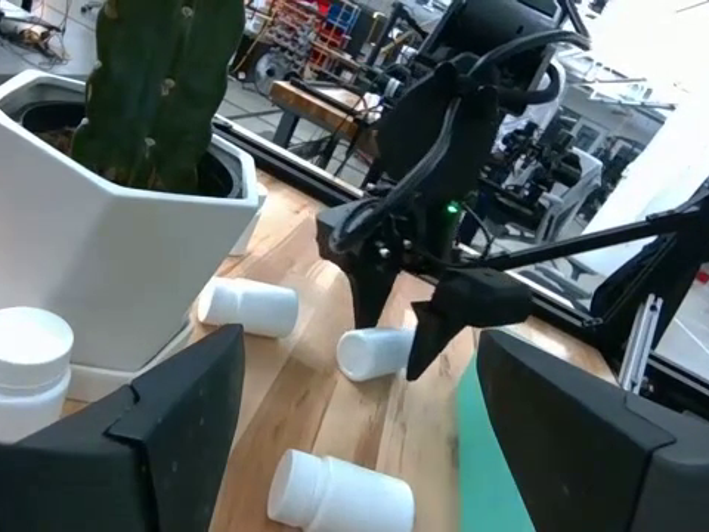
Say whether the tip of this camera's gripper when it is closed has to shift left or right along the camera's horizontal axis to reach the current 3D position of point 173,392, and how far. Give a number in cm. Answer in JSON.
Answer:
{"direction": "left", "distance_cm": 3.0}

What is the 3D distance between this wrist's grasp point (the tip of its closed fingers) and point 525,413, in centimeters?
3.5

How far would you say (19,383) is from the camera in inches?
7.08

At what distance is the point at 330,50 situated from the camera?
3.835 m

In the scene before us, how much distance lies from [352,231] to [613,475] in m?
0.254

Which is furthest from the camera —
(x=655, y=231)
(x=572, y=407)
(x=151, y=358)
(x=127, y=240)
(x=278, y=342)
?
(x=655, y=231)

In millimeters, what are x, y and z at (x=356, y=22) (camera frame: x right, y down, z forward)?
(13, -1940, 3827)

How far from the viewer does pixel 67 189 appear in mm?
179

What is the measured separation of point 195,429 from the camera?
7.4cm

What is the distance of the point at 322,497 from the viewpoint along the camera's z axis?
0.779 ft

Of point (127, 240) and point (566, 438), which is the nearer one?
point (566, 438)

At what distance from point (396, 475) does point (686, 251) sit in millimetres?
602

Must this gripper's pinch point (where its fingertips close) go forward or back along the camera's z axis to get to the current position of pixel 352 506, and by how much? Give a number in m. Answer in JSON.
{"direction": "forward", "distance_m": 0.129}

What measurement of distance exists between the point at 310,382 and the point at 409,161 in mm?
183

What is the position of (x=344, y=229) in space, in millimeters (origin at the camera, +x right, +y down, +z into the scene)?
(-7, -24, 318)

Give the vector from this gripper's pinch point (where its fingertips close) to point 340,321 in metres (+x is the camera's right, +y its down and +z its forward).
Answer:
(-0.018, 0.034, 0.354)

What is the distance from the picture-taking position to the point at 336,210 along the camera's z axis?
1.127ft

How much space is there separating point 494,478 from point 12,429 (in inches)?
12.50

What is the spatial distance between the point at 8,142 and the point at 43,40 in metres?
4.192

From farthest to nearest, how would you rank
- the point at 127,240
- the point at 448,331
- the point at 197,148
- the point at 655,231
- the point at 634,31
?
the point at 634,31, the point at 655,231, the point at 448,331, the point at 197,148, the point at 127,240

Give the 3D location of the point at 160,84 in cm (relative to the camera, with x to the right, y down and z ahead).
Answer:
(-8.6, -8.0, 20.6)

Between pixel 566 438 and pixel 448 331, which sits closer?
pixel 566 438

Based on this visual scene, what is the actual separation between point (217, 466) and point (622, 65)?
451.8 cm

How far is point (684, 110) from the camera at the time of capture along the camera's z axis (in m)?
3.591

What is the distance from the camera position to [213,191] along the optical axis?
269mm

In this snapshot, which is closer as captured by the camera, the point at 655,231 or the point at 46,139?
the point at 46,139

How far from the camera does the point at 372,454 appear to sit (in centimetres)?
32.9
